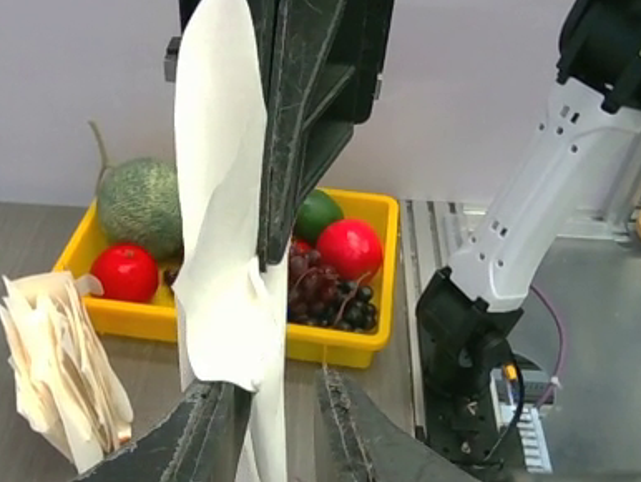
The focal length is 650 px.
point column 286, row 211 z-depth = 18.6 cm
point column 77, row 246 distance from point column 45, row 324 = 20.1 cm
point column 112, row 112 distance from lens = 83.4 cm
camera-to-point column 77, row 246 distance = 73.9 cm
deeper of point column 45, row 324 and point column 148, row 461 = Point column 45, row 324
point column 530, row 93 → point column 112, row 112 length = 52.1 cm
